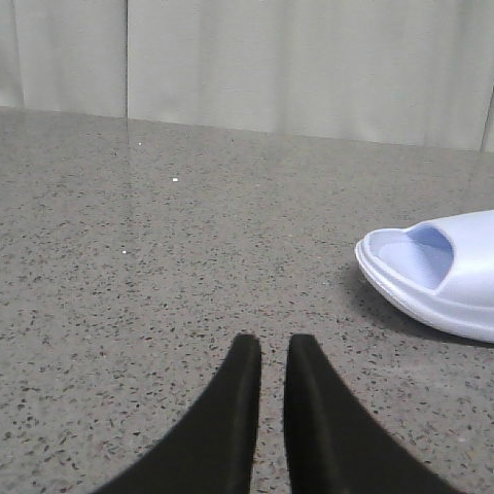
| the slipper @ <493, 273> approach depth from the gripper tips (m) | 0.137 |
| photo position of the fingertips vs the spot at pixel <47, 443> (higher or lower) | higher |
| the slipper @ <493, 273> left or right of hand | right |
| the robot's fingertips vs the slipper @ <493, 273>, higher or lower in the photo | lower |
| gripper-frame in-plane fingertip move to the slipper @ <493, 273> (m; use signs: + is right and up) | [0.113, -0.042] |
